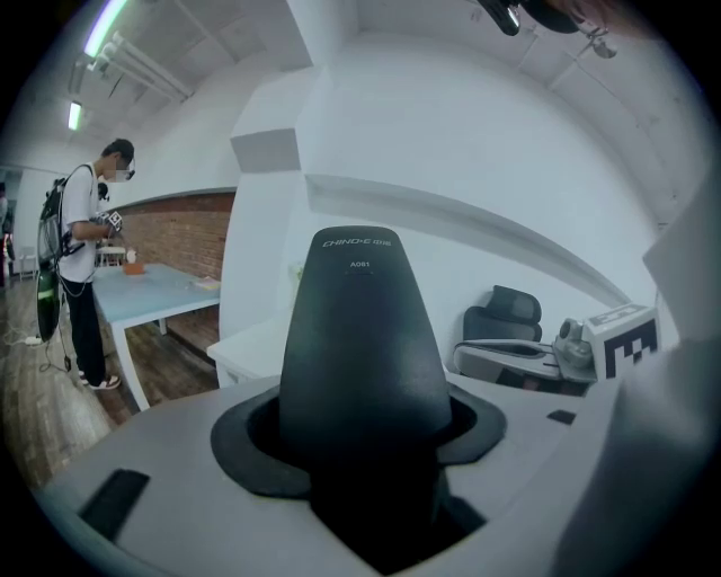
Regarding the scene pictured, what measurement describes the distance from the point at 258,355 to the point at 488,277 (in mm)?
1141

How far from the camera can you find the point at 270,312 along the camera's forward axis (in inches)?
30.47

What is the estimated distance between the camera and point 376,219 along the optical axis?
870 mm

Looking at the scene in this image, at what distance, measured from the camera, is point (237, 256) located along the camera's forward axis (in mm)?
770

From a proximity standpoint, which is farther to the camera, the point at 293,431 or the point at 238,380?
the point at 238,380

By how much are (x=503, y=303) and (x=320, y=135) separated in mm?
1309

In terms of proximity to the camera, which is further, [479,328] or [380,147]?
[479,328]

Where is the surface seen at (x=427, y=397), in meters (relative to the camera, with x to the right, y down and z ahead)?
(0.028, 0.047, 0.063)

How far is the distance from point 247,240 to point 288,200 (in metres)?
0.30

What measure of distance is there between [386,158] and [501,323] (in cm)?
103.4

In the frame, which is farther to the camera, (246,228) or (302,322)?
(246,228)

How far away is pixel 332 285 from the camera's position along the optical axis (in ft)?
0.28

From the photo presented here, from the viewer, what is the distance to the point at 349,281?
8.9 centimetres

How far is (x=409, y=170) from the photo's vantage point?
0.67 metres

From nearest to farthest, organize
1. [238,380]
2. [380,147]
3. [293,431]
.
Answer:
[293,431], [238,380], [380,147]

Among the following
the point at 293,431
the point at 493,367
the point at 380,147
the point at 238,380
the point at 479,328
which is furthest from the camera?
the point at 479,328

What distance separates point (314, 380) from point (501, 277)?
1142mm

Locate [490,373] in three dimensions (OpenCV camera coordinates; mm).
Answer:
(120, 80, 126)

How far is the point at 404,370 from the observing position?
6.7 cm

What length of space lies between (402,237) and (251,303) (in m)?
0.86

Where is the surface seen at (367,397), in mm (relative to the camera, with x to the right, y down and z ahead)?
(3, 46, 64)

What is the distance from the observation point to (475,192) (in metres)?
0.65

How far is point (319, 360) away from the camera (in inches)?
2.70
